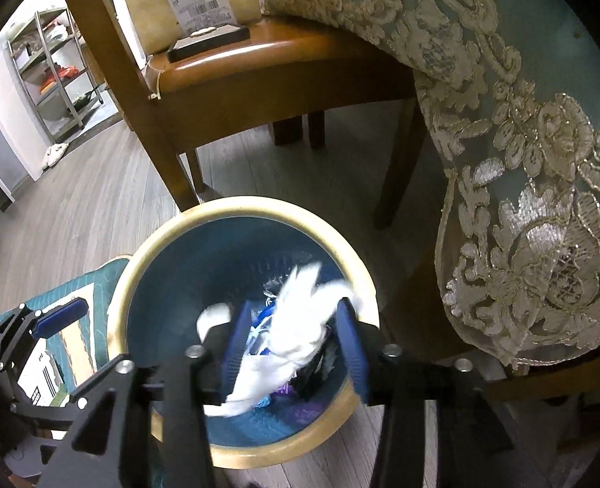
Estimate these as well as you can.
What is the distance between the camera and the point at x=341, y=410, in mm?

Depth: 146 mm.

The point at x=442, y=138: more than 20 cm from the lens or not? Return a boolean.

False

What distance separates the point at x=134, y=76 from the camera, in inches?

I'd say 5 in.

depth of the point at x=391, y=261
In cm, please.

Roughly 50 cm from the viewpoint.

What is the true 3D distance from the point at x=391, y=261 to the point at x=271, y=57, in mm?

I get 451 mm.

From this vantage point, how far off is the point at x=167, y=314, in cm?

Depth: 27 cm.

